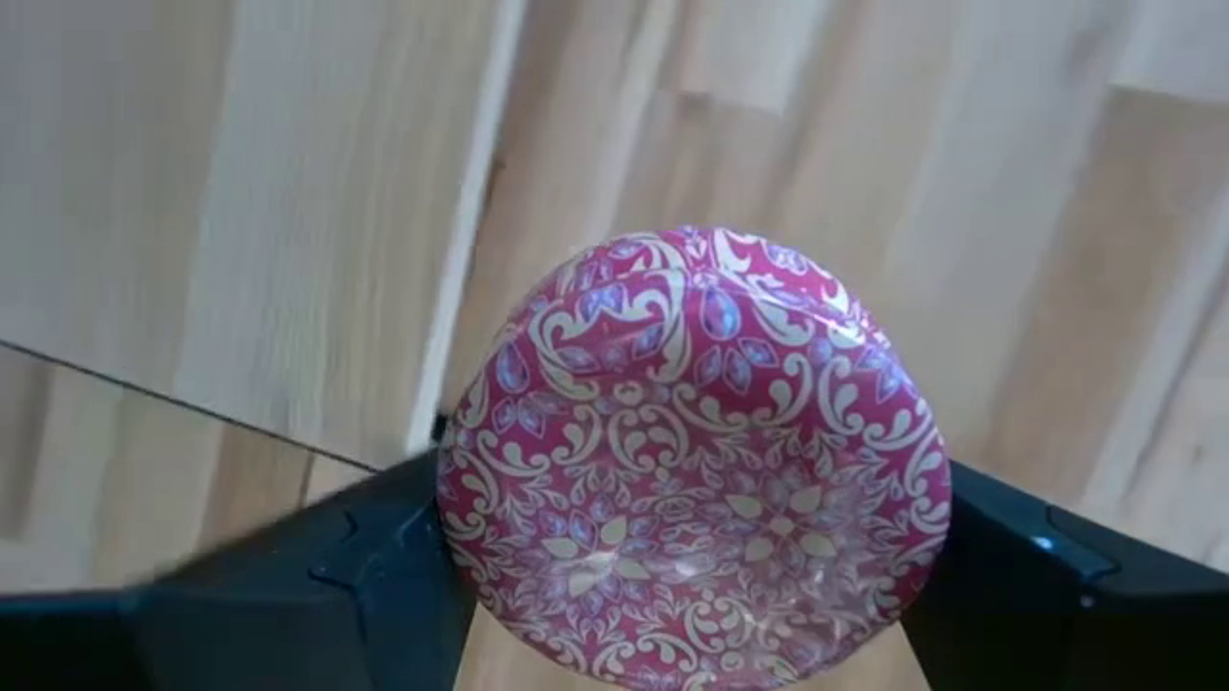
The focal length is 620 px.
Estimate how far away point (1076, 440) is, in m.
0.19
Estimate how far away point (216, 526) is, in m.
0.26
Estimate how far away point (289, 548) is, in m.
0.06
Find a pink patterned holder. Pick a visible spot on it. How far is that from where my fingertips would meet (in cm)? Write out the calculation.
Where the fingertips would meet: at (686, 452), depth: about 10.9 cm
Pink patterned holder: at (698, 482), depth: about 7.9 cm
Ahead = object depth - fingertip depth = 7.9 - 10.9 = -3.0 cm
Right of the fingertips: about -0.1 cm
Down from the fingertips: about -0.1 cm
Straight-line distance = sqrt(ahead^2 + right^2 + down^2) = sqrt((-3.0)^2 + (-0.1)^2 + (-0.1)^2) = 3.0 cm
